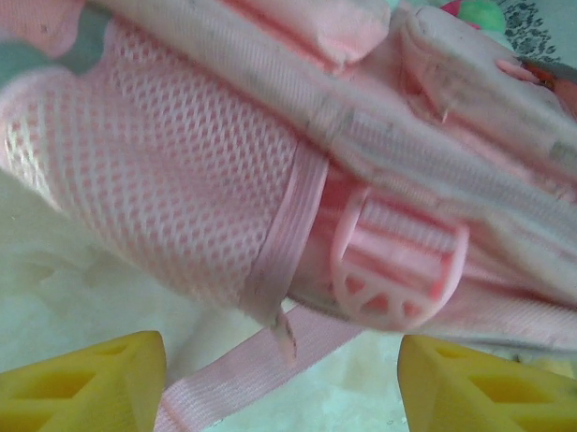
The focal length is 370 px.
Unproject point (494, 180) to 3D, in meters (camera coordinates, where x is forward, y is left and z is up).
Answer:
(0.100, -0.055, 0.010)

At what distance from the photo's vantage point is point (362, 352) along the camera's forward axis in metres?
0.26

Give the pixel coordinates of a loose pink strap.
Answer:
(238, 374)

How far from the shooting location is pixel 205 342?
0.19 metres

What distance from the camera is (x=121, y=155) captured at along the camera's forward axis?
0.08 metres

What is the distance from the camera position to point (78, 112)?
8.1 centimetres

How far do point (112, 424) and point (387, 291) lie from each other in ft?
0.22

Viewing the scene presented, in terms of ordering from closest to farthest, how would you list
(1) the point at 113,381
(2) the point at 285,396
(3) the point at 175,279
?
(1) the point at 113,381 → (3) the point at 175,279 → (2) the point at 285,396

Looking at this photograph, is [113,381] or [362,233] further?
[362,233]

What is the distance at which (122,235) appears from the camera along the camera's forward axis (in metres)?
0.08

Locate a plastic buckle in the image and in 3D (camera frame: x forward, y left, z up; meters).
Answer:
[397,266], at (0.095, -0.028, -0.013)

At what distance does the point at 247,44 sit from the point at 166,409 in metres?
0.15

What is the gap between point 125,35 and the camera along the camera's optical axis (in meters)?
0.09

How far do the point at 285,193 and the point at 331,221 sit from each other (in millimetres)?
15

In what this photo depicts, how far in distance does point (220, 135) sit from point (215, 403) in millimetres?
134

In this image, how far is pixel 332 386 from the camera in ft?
0.77

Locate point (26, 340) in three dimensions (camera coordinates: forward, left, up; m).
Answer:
(0.143, 0.105, -0.050)

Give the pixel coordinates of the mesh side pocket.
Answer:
(163, 168)

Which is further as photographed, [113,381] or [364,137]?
[364,137]

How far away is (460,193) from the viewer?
97 millimetres
